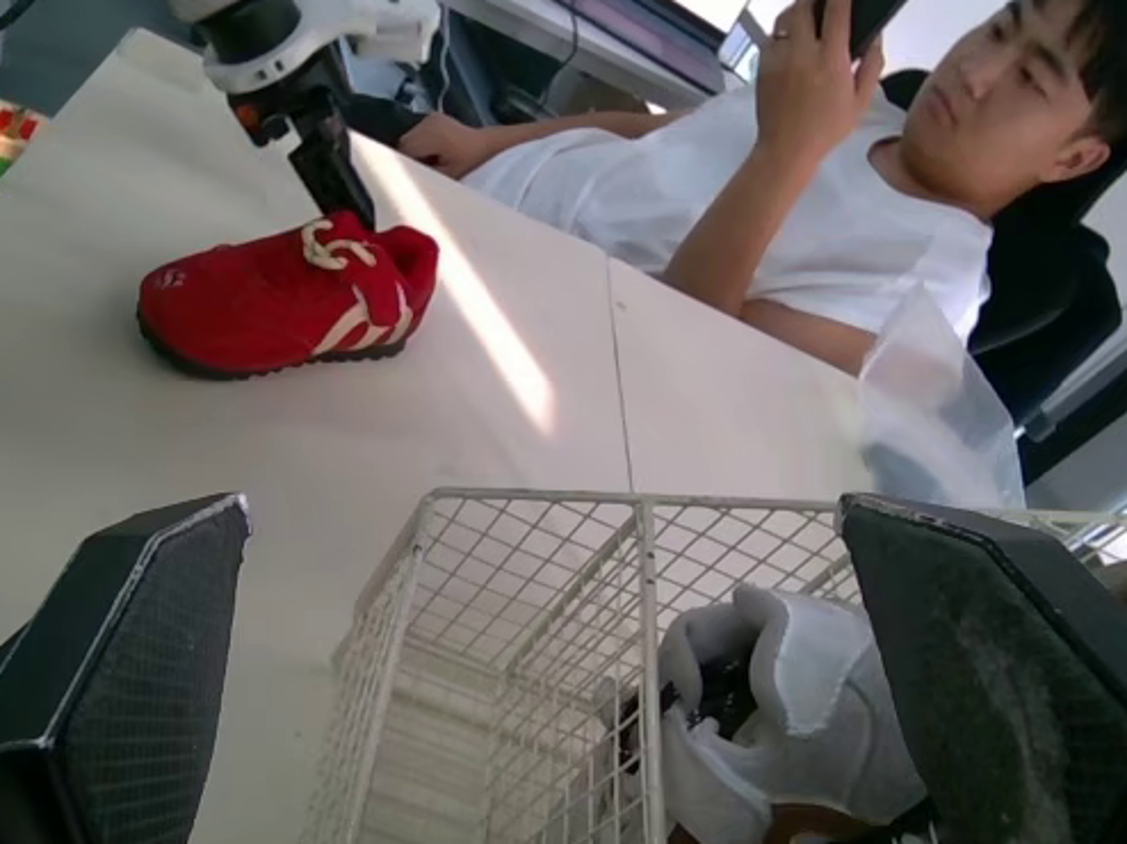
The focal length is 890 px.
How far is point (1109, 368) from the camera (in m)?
0.97
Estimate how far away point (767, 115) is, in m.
0.74
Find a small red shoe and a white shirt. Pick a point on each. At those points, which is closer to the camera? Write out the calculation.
Small red shoe: pixel (327, 290), depth ≈ 43.8 cm
White shirt: pixel (858, 245), depth ≈ 84.5 cm
Depths: 43.8 < 84.5
Closer: small red shoe
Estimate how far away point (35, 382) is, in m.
0.38
